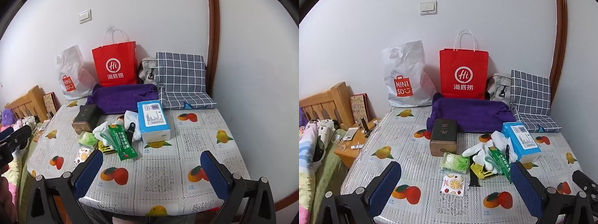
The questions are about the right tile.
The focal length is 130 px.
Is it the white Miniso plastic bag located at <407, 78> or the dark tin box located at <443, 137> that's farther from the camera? The white Miniso plastic bag.
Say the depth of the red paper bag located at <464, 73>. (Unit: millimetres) 583 mm.
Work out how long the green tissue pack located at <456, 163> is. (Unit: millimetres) 80 mm.
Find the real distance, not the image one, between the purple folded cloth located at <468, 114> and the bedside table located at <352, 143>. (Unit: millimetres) 730 mm.
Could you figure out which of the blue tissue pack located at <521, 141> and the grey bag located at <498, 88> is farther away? The grey bag.
